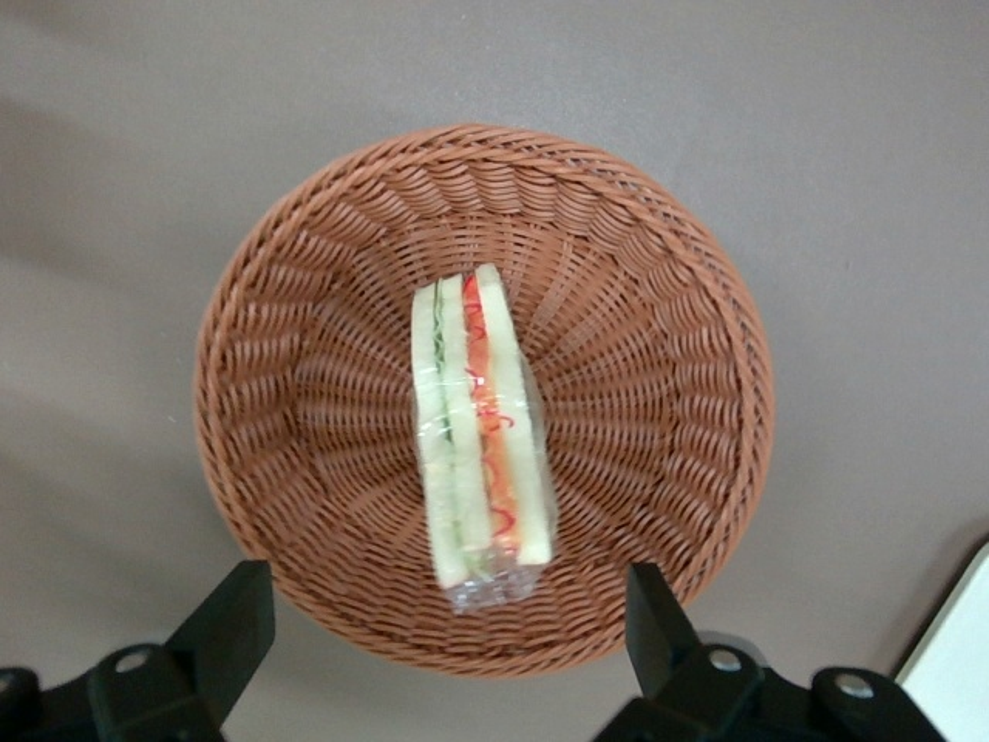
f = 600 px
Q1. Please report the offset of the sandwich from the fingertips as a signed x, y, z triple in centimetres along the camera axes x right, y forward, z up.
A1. 0.5, 9.1, 2.9

